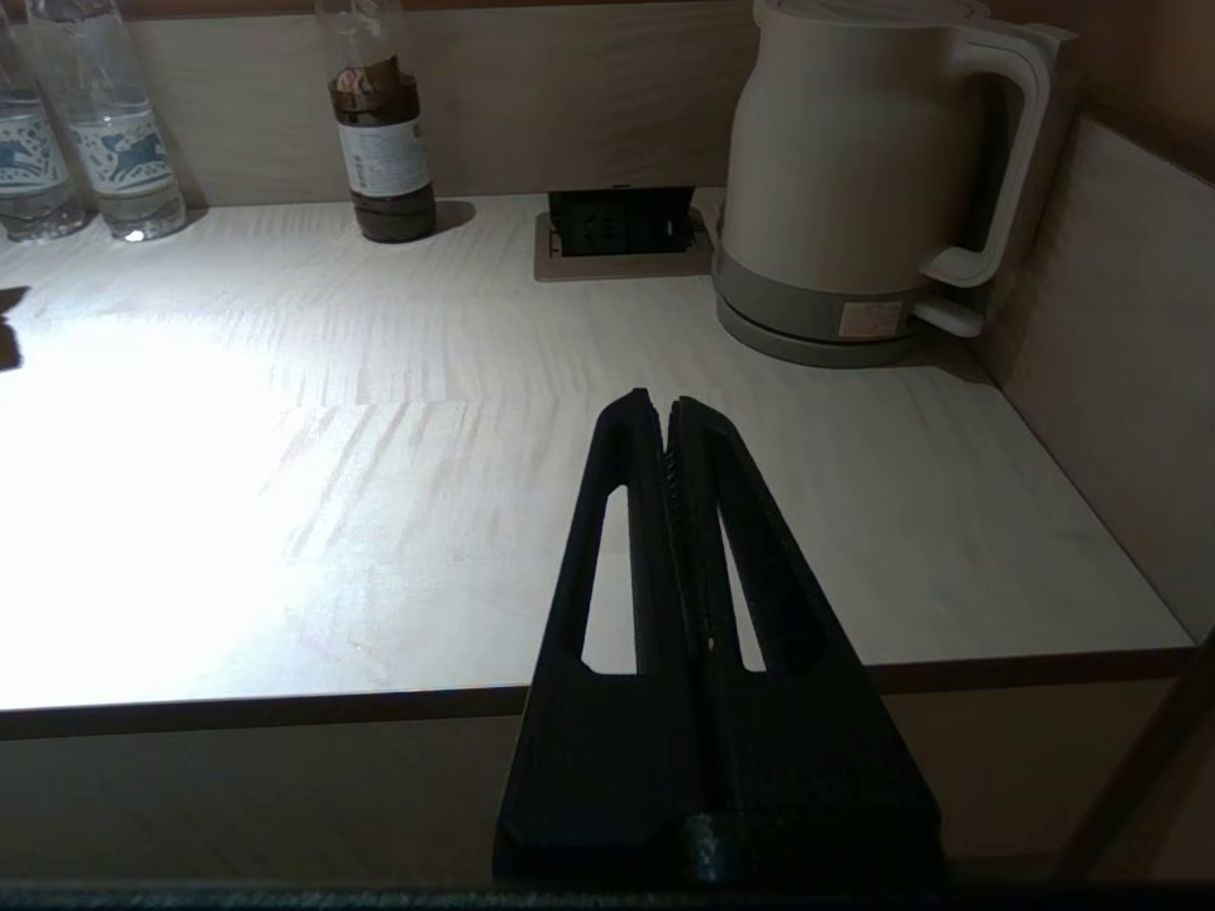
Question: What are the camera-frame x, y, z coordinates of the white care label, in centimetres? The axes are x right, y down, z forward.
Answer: (-16.7, -22.6, 61.1)

